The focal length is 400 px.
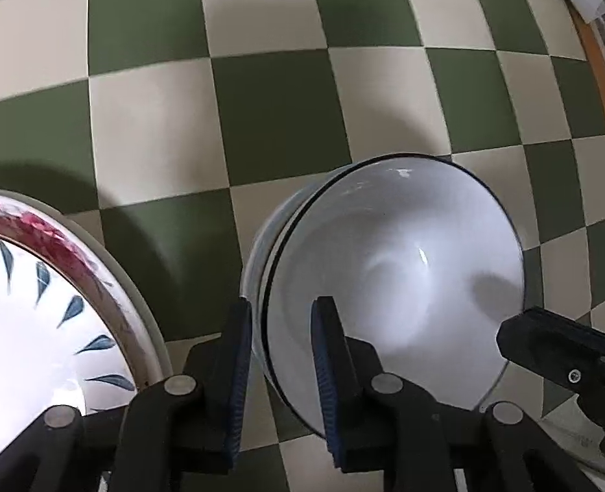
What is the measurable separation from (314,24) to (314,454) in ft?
0.911

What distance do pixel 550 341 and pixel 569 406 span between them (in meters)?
0.260

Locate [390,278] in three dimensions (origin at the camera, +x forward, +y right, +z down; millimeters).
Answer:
(188, 42, 16)

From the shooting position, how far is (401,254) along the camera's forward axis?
0.186 m

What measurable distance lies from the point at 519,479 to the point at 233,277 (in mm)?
184

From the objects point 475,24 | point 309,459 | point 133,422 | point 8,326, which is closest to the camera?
point 133,422

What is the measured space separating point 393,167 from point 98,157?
157 mm

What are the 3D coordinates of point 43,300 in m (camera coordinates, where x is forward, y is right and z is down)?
(0.167, -0.128, 0.031)

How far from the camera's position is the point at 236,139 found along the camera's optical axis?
217 millimetres

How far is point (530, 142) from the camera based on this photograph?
274mm

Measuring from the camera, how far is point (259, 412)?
0.735 ft

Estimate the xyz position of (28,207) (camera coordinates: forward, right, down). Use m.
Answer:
(0.151, -0.126, -0.015)

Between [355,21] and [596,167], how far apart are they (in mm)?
267

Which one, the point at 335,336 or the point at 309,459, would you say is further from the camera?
the point at 309,459

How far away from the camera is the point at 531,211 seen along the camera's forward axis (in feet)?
0.897

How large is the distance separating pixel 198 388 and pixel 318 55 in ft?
0.701

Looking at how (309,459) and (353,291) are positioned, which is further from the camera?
(309,459)

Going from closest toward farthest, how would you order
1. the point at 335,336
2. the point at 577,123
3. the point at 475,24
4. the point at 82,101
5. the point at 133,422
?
the point at 133,422, the point at 335,336, the point at 82,101, the point at 475,24, the point at 577,123

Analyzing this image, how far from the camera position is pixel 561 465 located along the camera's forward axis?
5.4 cm

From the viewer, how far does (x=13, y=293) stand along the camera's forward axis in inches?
6.47

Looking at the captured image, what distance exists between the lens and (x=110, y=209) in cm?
20.0

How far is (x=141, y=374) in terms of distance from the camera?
0.167 metres

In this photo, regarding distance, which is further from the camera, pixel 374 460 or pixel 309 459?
pixel 309 459
